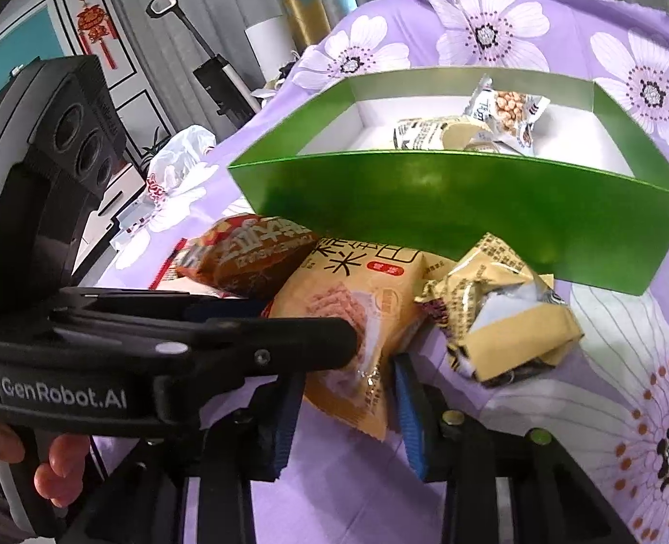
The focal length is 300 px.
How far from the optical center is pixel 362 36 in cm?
47.9

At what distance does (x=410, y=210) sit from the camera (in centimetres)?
14.7

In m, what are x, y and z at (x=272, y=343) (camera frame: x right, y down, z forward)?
(-0.017, 0.020, 0.080)

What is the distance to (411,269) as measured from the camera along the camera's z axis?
122 mm

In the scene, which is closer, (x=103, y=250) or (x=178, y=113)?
(x=103, y=250)

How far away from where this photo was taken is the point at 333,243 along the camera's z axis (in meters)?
0.15

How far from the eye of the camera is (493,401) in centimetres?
10.3

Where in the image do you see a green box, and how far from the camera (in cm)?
(445, 202), 13.2 cm

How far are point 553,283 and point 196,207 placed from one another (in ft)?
1.14

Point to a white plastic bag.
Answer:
[174, 163]

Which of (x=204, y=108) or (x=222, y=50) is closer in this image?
(x=222, y=50)

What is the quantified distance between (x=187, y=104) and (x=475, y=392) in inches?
89.20

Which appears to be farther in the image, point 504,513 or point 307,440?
point 307,440

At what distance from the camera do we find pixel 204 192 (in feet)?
1.11

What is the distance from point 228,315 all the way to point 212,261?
0.03 metres

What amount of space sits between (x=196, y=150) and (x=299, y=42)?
0.69m

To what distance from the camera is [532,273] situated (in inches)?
3.32

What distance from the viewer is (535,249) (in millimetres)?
124

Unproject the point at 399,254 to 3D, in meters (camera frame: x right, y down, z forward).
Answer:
(0.029, -0.008, 0.131)

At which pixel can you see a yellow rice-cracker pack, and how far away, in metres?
[349,299], 0.120 metres

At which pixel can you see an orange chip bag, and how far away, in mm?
[248,255], 146 mm

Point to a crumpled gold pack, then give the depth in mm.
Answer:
(503, 318), 79 mm
